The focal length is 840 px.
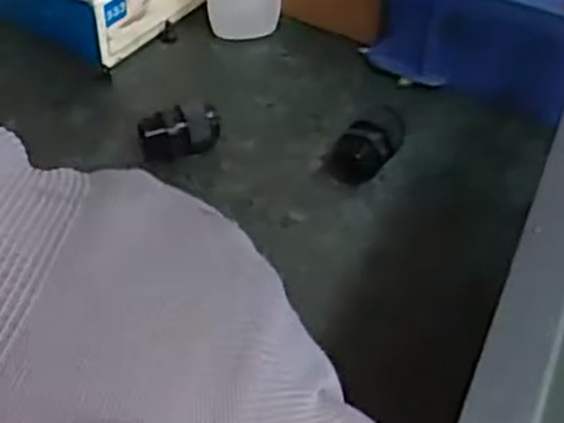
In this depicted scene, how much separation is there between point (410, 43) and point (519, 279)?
28.5 cm

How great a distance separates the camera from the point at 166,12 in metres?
0.52

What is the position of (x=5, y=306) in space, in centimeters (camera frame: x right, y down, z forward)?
(-5.3, 1.8, 15.8)

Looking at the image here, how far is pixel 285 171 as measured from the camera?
0.45 meters

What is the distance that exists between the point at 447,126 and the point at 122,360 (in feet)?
1.14

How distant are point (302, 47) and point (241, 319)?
37.9 cm

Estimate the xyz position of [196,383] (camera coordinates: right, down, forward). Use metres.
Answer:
(-0.016, 0.032, 0.161)

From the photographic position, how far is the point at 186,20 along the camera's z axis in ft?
1.74

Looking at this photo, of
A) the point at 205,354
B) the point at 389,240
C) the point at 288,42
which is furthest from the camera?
the point at 288,42

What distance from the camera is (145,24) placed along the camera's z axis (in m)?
0.51

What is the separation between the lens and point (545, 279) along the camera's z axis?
8.67 inches

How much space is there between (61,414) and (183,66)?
1.260 feet

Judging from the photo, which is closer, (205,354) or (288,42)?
(205,354)

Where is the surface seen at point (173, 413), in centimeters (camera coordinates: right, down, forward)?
(-2.1, 3.7, 16.0)

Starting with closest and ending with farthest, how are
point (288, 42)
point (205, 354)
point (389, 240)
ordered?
1. point (205, 354)
2. point (389, 240)
3. point (288, 42)

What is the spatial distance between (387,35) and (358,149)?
98mm

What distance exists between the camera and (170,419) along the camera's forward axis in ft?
0.53

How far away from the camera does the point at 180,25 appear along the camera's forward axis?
52.9 cm

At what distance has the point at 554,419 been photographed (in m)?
0.36

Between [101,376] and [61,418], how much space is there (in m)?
0.01

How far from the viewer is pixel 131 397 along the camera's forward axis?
0.16m

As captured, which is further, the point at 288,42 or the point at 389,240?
the point at 288,42
